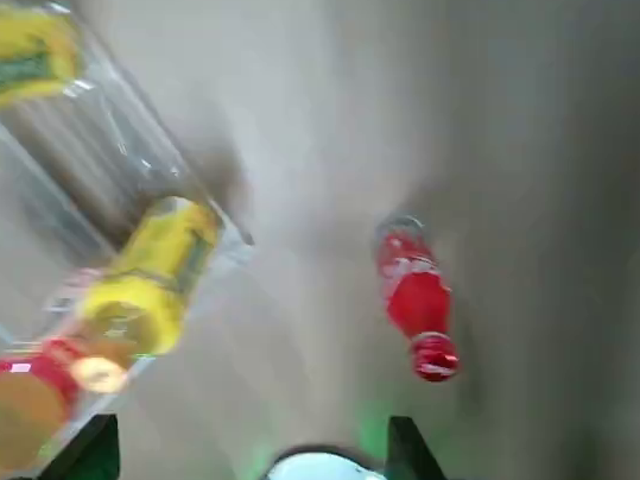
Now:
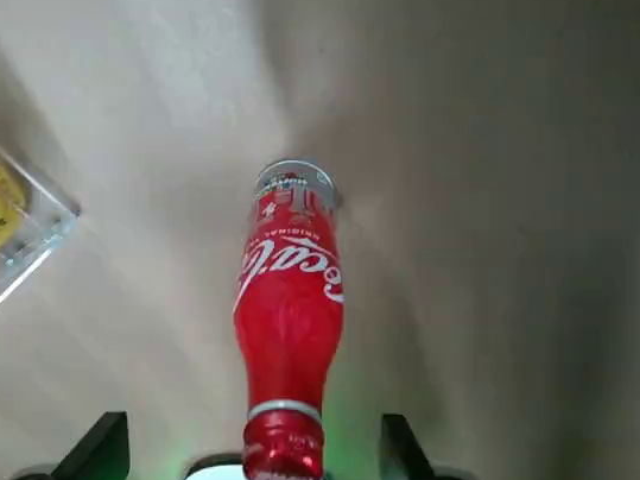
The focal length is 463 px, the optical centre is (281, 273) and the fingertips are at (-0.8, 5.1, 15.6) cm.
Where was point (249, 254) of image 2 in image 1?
[391, 265]
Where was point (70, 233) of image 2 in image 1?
[245, 258]
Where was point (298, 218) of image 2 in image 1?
[417, 247]
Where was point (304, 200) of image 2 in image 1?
[416, 238]
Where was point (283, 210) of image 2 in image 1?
[406, 243]
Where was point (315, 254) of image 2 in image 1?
[432, 266]
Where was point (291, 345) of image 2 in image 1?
[429, 308]
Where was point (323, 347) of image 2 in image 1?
[444, 311]
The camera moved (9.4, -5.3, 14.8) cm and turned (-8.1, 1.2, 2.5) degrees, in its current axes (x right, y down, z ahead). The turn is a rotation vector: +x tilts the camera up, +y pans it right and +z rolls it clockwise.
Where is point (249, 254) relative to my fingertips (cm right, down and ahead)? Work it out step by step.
In image 1: (391, 265)
Lens distortion: small
Without the rotation = (391, 265) rotated by (8.1, -1.2, -2.5) degrees = (380, 194)
Disparity in x = 380 − 249 = 131 px
Pixels from centre = 380 − 281 = 99 px
Depth = (focal length × move right − pixels from centre × move ahead) / disparity = (463 × 9.4 − 99 × 14.8) / 131 = (4352.2 − 1465.2) / 131 = 2887 / 131 = 22.0 cm
Right of the camera = (x − centre x) × depth / focal length = (249 − 281) × 22.0 / 463 = -1.5 cm
Down from the camera = (y − centre y) × depth / focal length = (254 − 273) × 22.0 / 463 = -0.9 cm
Offset = (right, down, depth) − fingertips = (-1.5, -0.9, 22.0) − (-0.8, 5.1, 15.6) = (-0.7, -6.0, 6.4) cm
Is that point where the fingertips would close? no
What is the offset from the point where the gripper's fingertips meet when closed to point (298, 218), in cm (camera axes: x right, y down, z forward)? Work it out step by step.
In image 1: (417, 247)
Lens distortion: small
Without the rotation = (417, 247) rotated by (8.1, -1.2, -2.5) degrees = (406, 175)
Disparity in x = 406 − 298 = 108 px
Pixels from centre = 406 − 281 = 125 px
Depth = (focal length × move right − pixels from centre × move ahead) / disparity = (463 × 9.4 − 125 × 14.8) / 108 = (4352.2 − 1850) / 108 = 2502.2 / 108 = 23.2 cm
Right of the camera = (x − centre x) × depth / focal length = (298 − 281) × 23.2 / 463 = 0.9 cm
Down from the camera = (y − centre y) × depth / focal length = (218 − 273) × 23.2 / 463 = -2.8 cm
Offset = (right, down, depth) − fingertips = (0.9, -2.8, 23.2) − (-0.8, 5.1, 15.6) = (1.7, -7.9, 7.6) cm
Is that point where the fingertips would close? no
